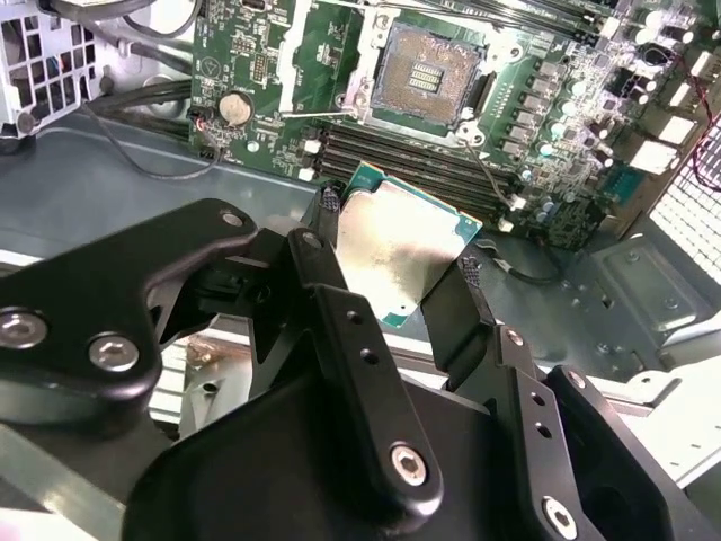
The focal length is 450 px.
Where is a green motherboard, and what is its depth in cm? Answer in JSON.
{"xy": [311, 89], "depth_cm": 28.5}
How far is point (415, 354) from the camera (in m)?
0.210
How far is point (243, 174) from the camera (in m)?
0.312
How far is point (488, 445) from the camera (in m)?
0.085
